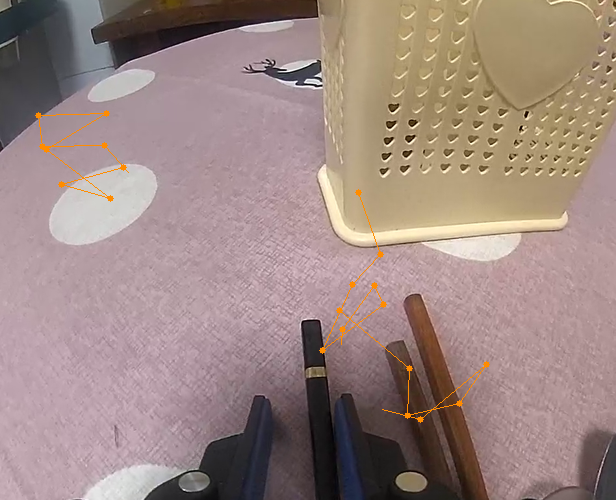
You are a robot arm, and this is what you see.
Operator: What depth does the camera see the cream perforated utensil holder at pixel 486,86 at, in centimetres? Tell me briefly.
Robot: I'd estimate 12.4 centimetres.
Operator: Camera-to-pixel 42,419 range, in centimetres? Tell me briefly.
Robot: 11.8 centimetres or so.
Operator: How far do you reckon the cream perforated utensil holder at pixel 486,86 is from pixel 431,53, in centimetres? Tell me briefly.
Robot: Looks like 2.6 centimetres.
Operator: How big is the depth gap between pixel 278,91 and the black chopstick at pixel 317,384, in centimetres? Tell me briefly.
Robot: My estimate is 16.6 centimetres.
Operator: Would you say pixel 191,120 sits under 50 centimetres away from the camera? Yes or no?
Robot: yes
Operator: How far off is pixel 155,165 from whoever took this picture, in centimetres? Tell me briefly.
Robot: 22.6 centimetres or so.
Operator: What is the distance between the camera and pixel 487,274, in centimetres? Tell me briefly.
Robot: It's about 16.4 centimetres away.
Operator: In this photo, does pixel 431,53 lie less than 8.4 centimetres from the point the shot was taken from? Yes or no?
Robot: no
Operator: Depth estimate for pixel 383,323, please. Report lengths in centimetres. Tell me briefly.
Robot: 14.8 centimetres from the camera.
